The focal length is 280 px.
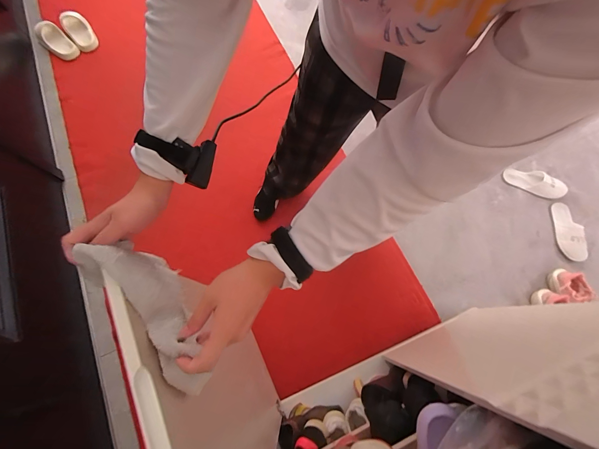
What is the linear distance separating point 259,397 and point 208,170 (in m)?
0.795

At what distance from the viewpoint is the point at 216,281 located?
32.8 cm

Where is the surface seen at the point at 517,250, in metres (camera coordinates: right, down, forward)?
(0.907, 0.106, 1.164)

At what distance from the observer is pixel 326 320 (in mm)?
1138

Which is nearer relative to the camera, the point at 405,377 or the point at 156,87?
the point at 156,87

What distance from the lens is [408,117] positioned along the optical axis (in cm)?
28.3

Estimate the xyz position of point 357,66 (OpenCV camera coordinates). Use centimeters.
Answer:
(10.2, -27.6, 49.0)

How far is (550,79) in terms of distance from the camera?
6.69 inches

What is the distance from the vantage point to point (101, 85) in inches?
58.29

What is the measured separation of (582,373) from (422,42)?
49.2 centimetres

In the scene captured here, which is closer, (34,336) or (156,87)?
(156,87)

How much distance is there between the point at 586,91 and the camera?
0.554 ft

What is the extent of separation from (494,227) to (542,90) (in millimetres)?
1255

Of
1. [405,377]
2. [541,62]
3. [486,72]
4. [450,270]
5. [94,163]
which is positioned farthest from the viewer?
[94,163]

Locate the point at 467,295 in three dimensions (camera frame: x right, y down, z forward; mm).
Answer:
(651, 272, 1082)

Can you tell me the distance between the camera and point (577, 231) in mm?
1134

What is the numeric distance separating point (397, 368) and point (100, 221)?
35.30 inches

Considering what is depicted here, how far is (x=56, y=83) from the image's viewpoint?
1.422 meters

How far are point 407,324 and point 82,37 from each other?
2135mm

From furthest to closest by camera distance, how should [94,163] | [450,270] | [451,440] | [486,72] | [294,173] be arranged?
[94,163] > [450,270] > [294,173] > [451,440] > [486,72]

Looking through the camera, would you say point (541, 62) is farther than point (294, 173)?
No

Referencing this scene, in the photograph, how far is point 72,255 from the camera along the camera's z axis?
0.331 meters

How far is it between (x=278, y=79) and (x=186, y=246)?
1.005 meters
